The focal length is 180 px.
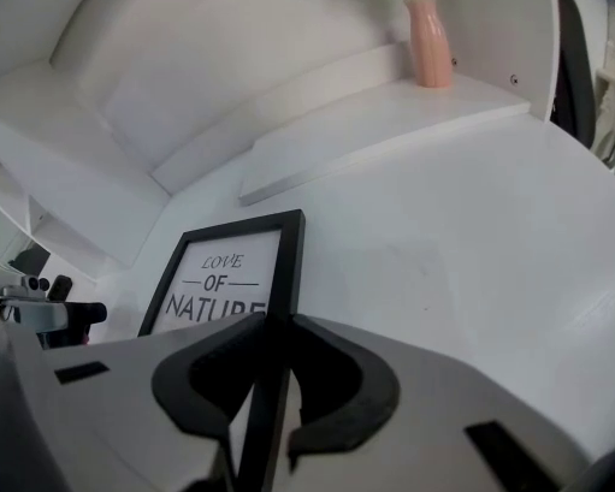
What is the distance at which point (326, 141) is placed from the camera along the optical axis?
0.195 m

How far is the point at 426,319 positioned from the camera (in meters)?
0.087

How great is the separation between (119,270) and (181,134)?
0.337 meters

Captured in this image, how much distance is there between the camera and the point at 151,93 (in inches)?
8.11

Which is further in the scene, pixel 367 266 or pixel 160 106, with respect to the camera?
pixel 160 106

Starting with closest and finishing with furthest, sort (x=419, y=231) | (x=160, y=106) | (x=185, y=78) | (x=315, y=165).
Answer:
(x=419, y=231)
(x=315, y=165)
(x=185, y=78)
(x=160, y=106)

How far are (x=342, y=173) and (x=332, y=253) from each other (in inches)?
3.48

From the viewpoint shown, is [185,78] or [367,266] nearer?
[367,266]

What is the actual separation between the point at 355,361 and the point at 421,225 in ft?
0.318

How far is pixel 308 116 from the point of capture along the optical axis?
267 mm

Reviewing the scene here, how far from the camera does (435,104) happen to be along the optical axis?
0.533 ft

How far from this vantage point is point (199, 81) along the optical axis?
219 millimetres

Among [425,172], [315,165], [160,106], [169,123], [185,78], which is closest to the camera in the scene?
[425,172]

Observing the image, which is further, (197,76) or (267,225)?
(197,76)

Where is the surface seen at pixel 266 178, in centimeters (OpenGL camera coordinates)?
(-4.7, 7.9, -19.9)

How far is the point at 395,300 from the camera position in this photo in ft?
0.325

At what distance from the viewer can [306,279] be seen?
0.415 feet

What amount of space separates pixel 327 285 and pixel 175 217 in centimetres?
33.0

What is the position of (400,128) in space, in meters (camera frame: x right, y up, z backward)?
(0.100, 0.120, -0.160)

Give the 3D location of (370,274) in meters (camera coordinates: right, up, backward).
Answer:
(0.039, -0.018, -0.113)

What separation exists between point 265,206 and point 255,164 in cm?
8.7

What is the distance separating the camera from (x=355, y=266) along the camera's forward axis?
0.390 feet

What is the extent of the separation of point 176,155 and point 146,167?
110 mm
